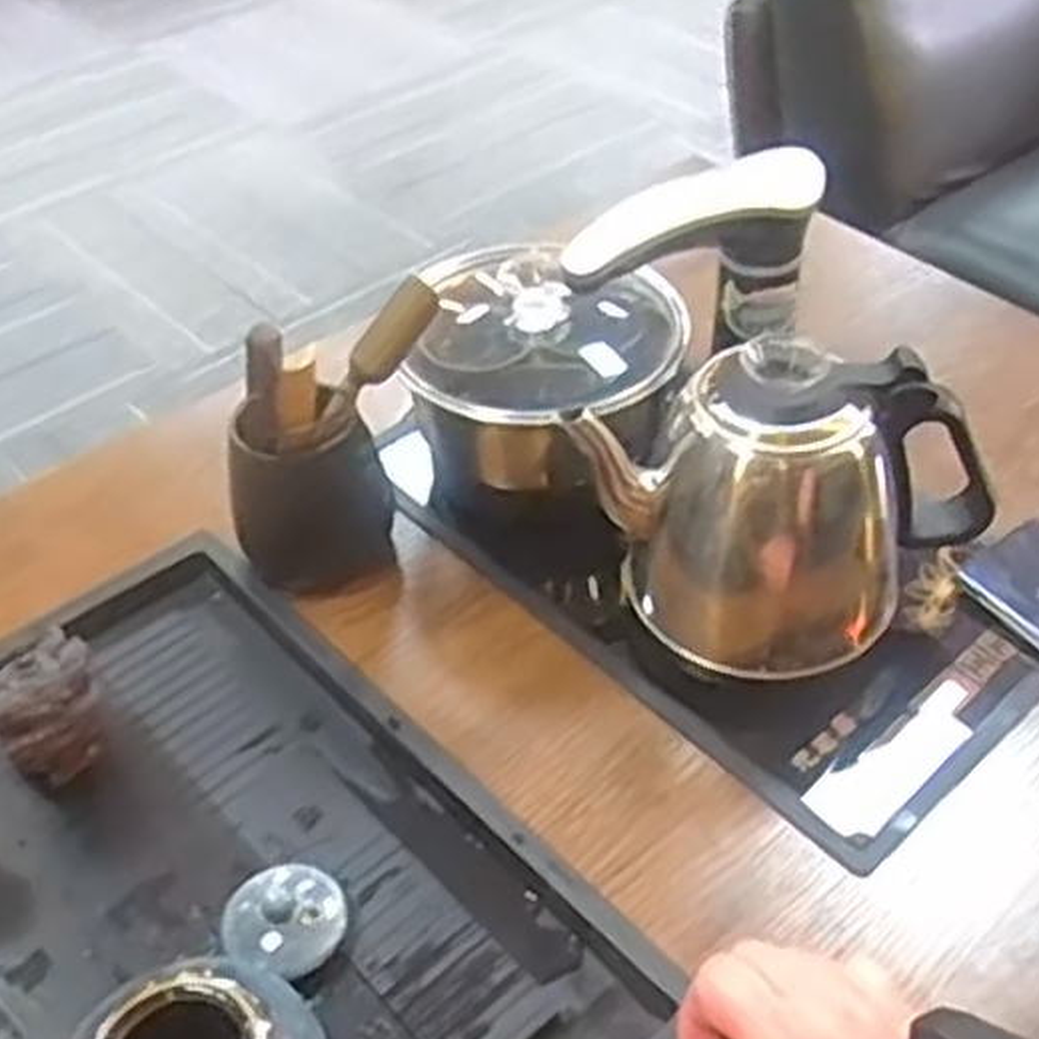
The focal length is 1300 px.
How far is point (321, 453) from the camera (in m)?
0.627
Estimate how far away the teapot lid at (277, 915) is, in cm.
53.9
